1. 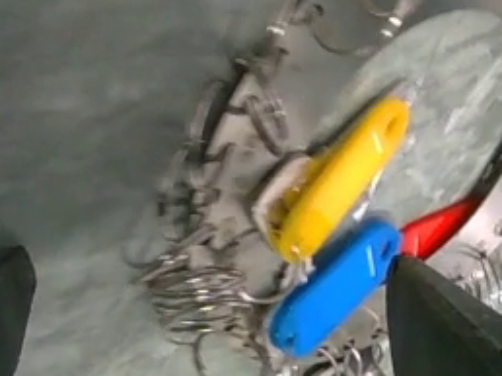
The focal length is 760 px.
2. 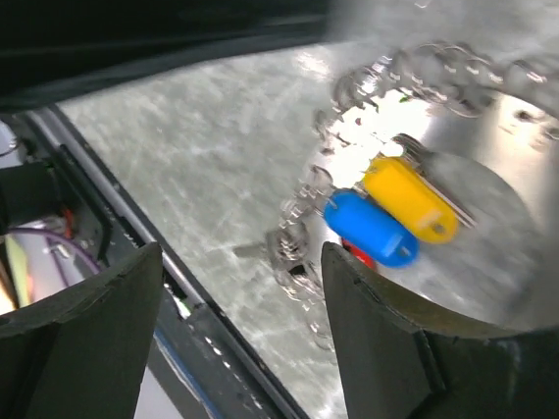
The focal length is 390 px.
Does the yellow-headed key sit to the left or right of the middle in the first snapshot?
Right.
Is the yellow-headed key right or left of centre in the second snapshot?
Right.
